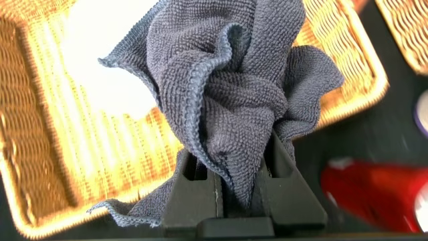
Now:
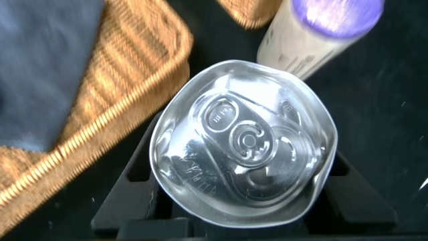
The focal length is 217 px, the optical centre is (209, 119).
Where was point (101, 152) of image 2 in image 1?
hidden
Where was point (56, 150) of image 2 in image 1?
hidden
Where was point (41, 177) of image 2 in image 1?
hidden
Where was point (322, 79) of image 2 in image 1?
out of view
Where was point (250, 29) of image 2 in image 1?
[422, 75]
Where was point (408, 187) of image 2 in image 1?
out of view
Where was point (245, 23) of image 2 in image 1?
[419, 70]
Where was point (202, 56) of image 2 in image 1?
hidden
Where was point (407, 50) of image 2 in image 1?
out of view
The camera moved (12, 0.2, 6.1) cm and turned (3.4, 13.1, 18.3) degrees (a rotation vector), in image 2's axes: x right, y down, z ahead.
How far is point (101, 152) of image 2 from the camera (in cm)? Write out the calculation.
In image 1: hidden, so can't triangulate
Depth by eye ≈ 21.7 cm
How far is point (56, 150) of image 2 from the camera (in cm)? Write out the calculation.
In image 1: hidden, so can't triangulate
Depth by eye ≈ 15.7 cm
